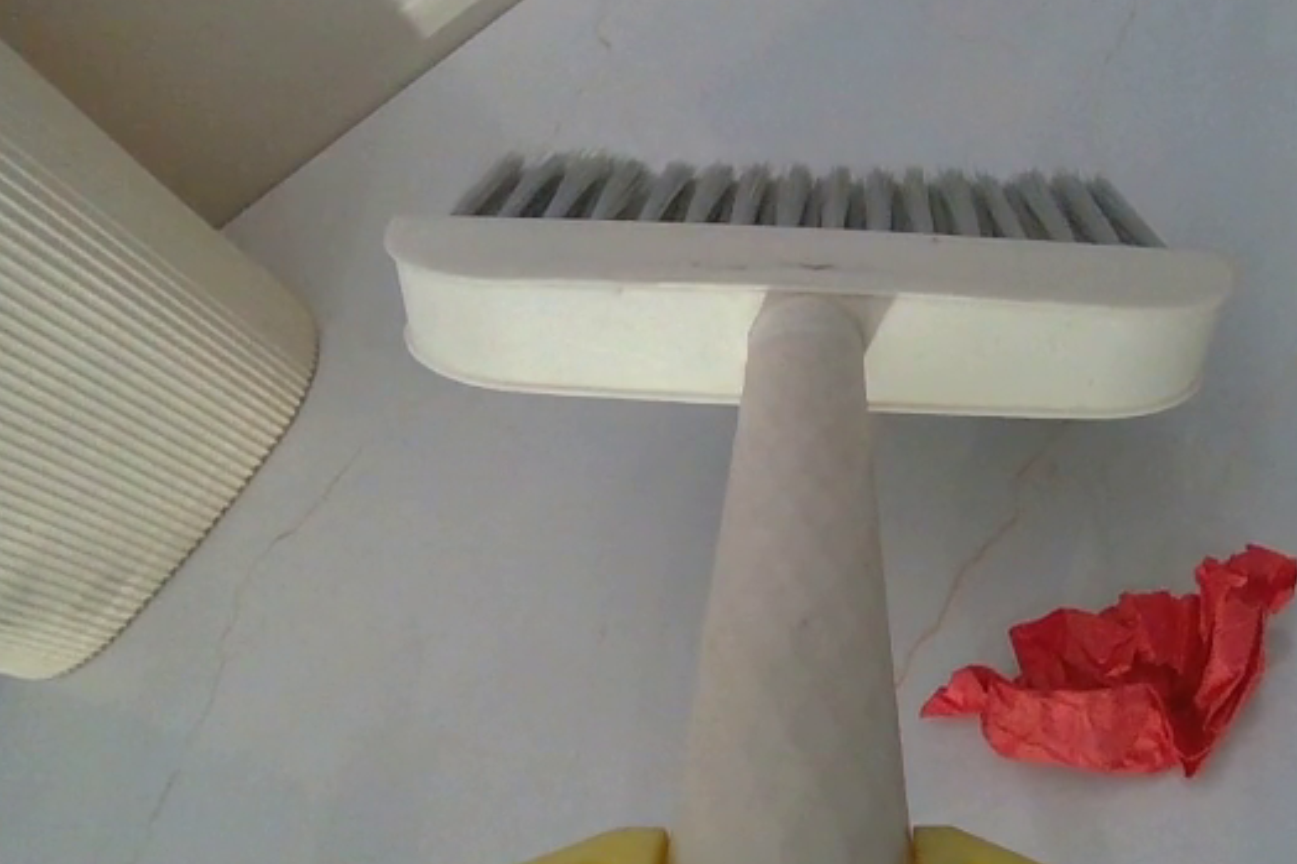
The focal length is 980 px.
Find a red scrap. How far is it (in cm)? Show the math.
Position in the image: (1122, 672)
Edge pixels: (1101, 613), (1155, 772)
Size in the image = √((1155 - 1101)² + (772 - 613)²) = 168 px
True size ≈ 3.6 cm
Depth = focal length · true size / size in the image = 980 · 3.6 / 168 = 21.0 cm
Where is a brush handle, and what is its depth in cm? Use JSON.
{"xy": [788, 659], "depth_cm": 9.7}
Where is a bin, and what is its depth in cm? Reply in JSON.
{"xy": [107, 412], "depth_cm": 34.3}
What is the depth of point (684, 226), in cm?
16.4
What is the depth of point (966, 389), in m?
0.166
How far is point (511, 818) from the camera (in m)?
0.278
